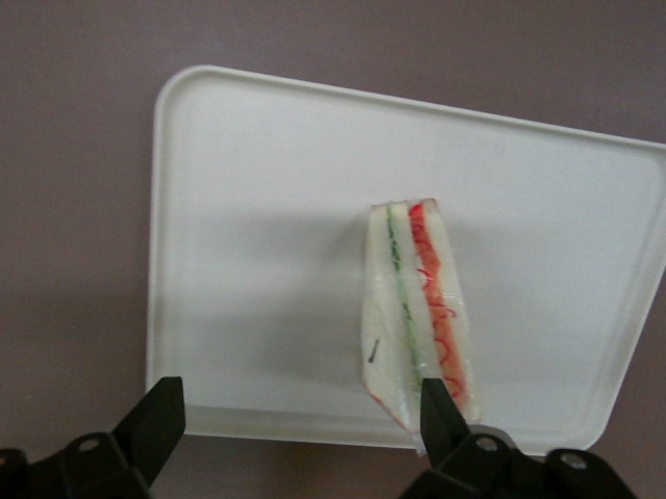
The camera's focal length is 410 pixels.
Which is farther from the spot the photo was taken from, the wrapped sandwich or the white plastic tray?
The white plastic tray
